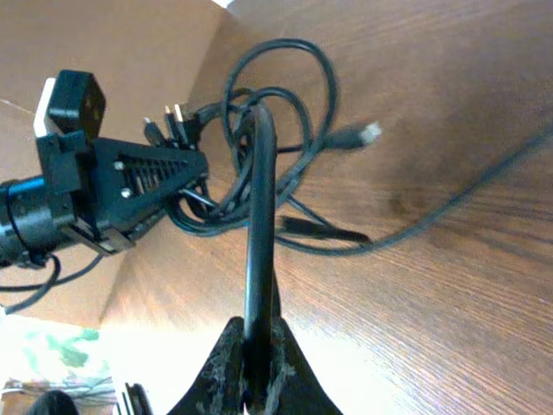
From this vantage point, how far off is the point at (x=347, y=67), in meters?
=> The camera is 0.391 m from the point at (x=347, y=67).
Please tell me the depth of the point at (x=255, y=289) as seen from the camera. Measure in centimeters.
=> The camera is 8.3 cm from the point at (x=255, y=289).
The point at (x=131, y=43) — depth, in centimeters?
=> Looks like 79.0 cm.
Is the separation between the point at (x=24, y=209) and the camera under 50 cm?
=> yep
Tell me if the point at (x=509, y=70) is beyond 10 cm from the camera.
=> yep
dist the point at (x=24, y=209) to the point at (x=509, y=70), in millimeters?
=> Straight line: 325 mm.
